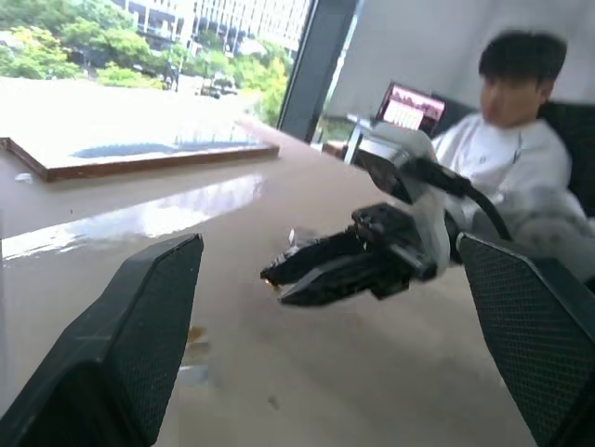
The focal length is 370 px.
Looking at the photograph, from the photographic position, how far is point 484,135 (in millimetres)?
1010

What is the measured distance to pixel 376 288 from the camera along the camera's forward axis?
9.69 inches

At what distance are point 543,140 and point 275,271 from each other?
98.2cm

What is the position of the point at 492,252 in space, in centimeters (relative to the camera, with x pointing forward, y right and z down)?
(8.4, 4.5, 0.7)

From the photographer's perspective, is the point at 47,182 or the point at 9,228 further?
the point at 47,182

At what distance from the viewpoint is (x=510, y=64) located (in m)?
0.931

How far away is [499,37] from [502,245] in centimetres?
109.5

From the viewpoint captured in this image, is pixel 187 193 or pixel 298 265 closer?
pixel 298 265

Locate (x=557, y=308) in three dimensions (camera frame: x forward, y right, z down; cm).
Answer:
(6.4, 4.5, 1.5)

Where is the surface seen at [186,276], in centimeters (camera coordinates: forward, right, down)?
(8.8, -2.7, 1.3)

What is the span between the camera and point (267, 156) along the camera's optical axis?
67.5cm

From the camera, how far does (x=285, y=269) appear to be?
0.874 feet

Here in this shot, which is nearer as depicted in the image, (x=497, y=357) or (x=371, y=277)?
(x=497, y=357)

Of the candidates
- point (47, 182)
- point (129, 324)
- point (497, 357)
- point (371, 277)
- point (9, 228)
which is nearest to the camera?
point (129, 324)

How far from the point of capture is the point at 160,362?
2.79 inches

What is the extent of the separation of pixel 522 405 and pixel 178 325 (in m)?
0.074

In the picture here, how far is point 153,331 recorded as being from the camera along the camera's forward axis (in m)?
0.068

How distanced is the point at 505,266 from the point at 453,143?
3.486 feet

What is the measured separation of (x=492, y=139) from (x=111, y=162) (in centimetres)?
95.7

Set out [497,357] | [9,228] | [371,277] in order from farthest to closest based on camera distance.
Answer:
[9,228] → [371,277] → [497,357]

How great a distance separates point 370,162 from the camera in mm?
245

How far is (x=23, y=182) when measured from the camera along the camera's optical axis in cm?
36.3

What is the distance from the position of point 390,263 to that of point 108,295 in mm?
204
